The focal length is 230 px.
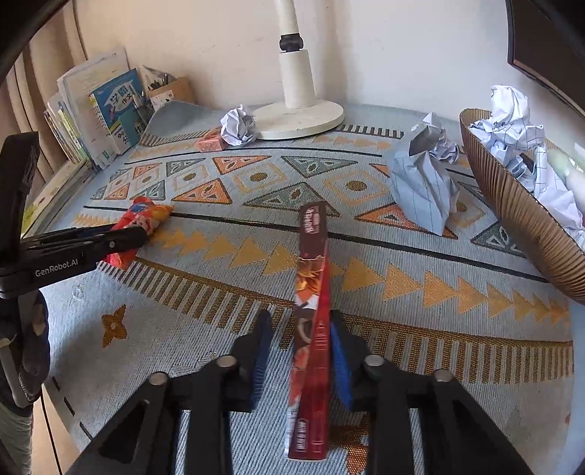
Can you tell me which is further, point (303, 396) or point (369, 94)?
point (369, 94)

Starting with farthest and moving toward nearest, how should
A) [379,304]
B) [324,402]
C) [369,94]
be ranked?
[369,94], [379,304], [324,402]

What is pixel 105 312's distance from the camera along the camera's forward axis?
148 millimetres

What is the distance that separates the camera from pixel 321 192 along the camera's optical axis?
0.663 ft

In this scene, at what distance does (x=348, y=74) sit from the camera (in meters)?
0.320

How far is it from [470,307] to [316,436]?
122mm

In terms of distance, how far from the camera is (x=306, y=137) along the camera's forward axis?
0.282 m

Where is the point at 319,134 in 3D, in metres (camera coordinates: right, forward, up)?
(0.035, 0.285, 0.139)

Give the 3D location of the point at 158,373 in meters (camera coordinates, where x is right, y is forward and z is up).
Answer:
(-0.048, 0.061, -0.047)

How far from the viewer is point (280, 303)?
0.137 meters

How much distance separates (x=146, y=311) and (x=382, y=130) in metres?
0.343

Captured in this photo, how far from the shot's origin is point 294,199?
7.89 inches

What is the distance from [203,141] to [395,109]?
32.0 centimetres

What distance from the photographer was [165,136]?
41.9cm

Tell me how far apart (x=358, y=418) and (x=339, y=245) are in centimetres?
11.3

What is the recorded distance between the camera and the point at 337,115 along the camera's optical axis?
0.954 ft

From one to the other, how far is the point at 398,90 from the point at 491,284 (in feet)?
1.149

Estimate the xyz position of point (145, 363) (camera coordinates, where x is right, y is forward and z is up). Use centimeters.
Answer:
(-10.3, 11.7, -8.4)

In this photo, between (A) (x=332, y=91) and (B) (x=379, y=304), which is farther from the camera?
(A) (x=332, y=91)

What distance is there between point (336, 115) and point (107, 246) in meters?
0.311

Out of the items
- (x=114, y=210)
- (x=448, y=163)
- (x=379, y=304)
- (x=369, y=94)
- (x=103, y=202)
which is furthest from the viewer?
(x=369, y=94)

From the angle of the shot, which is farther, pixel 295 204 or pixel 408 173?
pixel 295 204

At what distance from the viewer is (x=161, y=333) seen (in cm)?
13.2
